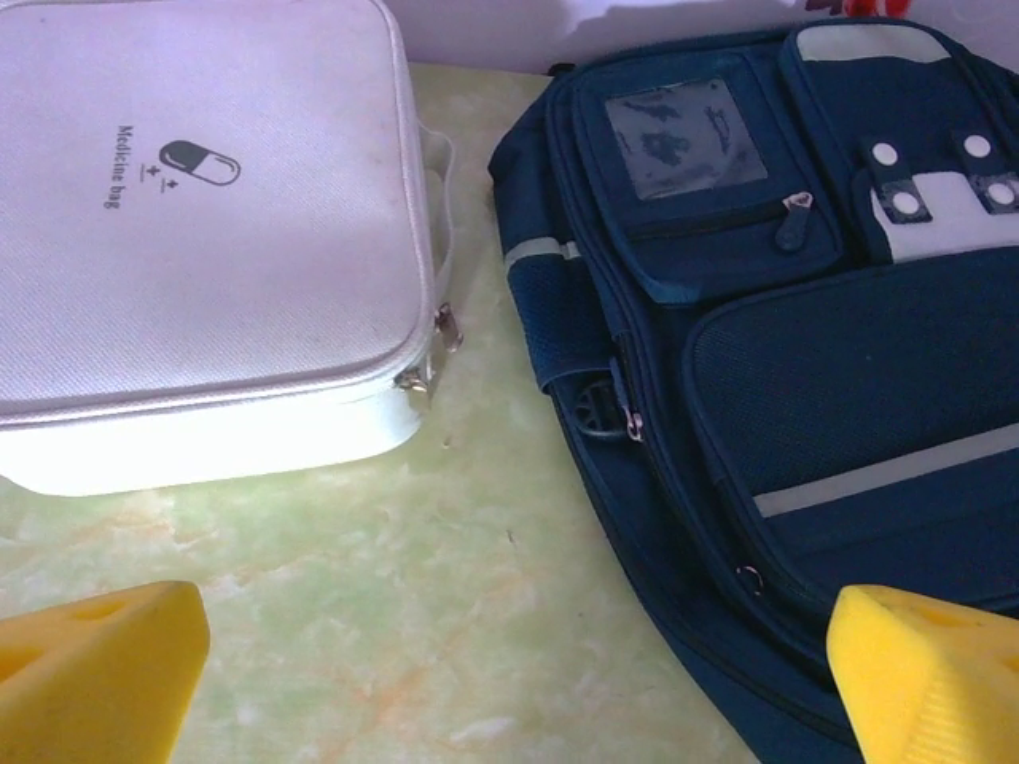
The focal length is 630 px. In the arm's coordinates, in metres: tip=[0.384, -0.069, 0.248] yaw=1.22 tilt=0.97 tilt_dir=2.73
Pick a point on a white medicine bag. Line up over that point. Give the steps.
White medicine bag: pixel (193, 223)
Where the gripper would land: (471, 652)
Error right in the image ≈ -0.135 m
Error up in the image ≈ 0.168 m
Image right, in the arm's axes = (cos(yaw), sin(yaw)) = (cos(1.22), sin(1.22)) = (0.344, 0.939)
Image up, in the arm's axes = (-sin(yaw), cos(yaw)) = (-0.939, 0.344)
Move = error right × image right + error up × image up = -0.135 × (0.344, 0.939) + 0.168 × (-0.939, 0.344) = (-0.204, -0.069) m
Goal = tip + move = (0.384, -0.069) + (-0.204, -0.069) = (0.180, -0.138) m
Distance to move = √((-0.204)² + (-0.069)²) = 0.215 m
Lined up before the move (within 0.02 m)? 0.215 ≥ 0.02, so no
